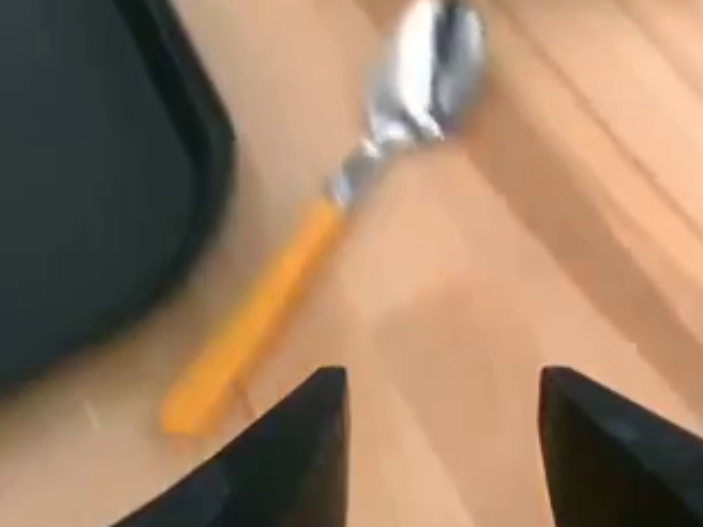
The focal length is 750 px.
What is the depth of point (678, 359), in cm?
24.5
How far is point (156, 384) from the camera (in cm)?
25.9
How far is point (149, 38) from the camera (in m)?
0.31
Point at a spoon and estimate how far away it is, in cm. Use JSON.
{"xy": [341, 193], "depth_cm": 28.0}
